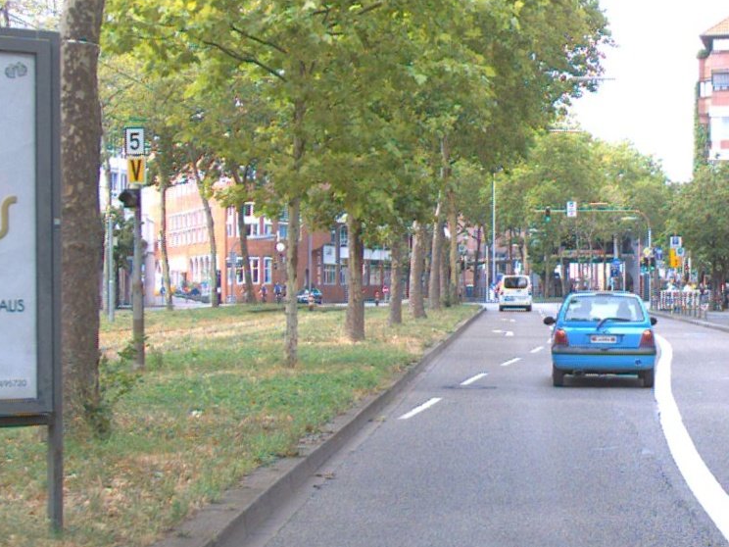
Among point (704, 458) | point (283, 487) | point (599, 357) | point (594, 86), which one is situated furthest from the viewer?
point (594, 86)

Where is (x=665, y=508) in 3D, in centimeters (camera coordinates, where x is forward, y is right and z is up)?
(1070, 206, -154)

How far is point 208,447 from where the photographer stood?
12.5m

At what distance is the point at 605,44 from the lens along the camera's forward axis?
55282 mm

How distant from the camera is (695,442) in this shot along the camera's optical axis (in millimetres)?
15168

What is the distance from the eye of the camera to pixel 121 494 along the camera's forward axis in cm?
1011

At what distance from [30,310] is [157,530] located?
1313 millimetres

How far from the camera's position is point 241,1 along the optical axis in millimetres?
21240

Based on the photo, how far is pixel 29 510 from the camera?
9270mm

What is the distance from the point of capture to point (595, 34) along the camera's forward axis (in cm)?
5421

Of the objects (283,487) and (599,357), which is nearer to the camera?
(283,487)

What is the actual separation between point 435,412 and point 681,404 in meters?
3.32

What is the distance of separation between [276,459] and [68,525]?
3.68 meters

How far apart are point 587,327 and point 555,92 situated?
4438 centimetres

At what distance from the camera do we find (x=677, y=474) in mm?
12600

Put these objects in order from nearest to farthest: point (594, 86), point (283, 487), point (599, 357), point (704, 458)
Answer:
1. point (283, 487)
2. point (704, 458)
3. point (599, 357)
4. point (594, 86)

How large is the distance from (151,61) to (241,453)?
1273 cm

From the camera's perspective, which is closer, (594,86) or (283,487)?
(283,487)

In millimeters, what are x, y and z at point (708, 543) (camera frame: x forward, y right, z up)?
(9226, 2040, -1532)

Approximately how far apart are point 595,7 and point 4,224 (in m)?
45.2

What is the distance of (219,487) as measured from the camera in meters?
10.2

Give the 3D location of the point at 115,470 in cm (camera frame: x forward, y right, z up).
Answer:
(1107, -168, -127)
